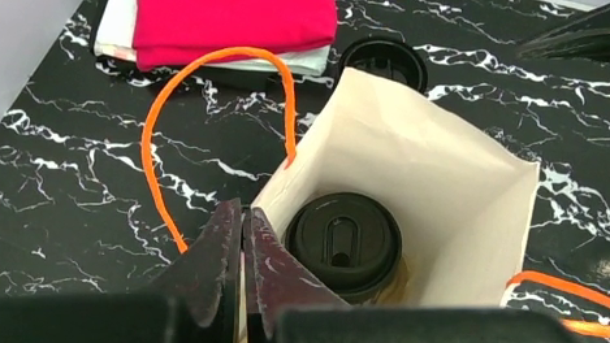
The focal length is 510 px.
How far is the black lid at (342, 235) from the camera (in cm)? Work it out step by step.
Real size ≈ 8.3 cm
Edges: (308, 204), (390, 279)
Size in the image = √((390 - 308)² + (279 - 204)²) = 111 px
Depth = focal length · real size / size in the image = 510 · 8.3 / 111 = 38.1 cm
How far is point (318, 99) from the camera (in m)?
0.588
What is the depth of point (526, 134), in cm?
55.3
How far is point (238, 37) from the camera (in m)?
0.565
